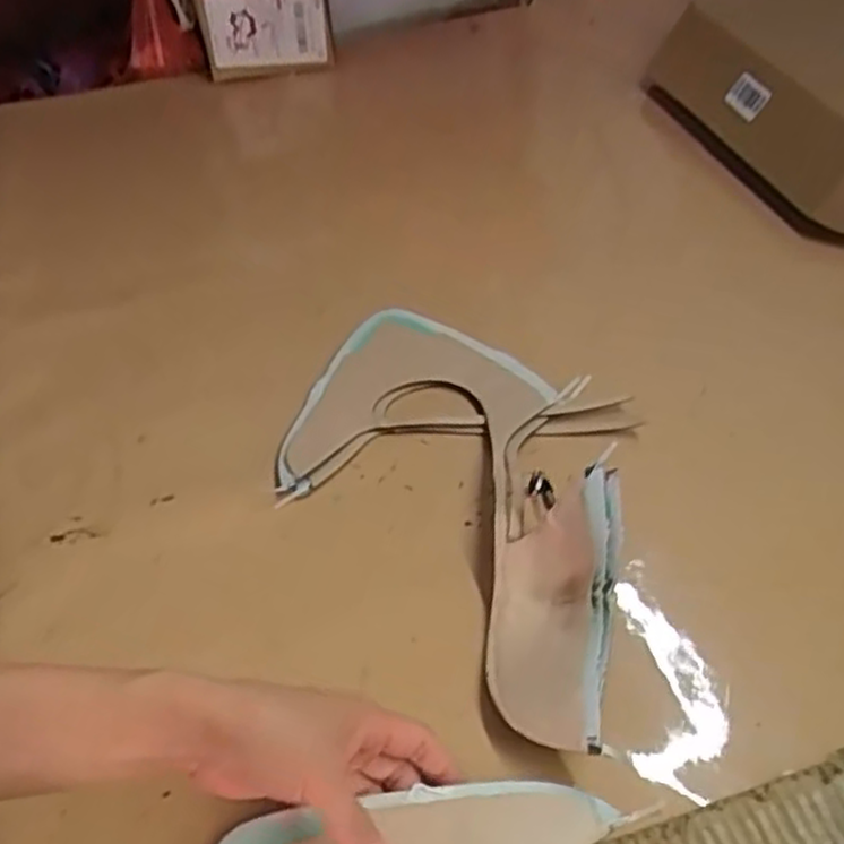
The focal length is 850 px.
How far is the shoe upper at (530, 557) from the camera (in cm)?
58.3
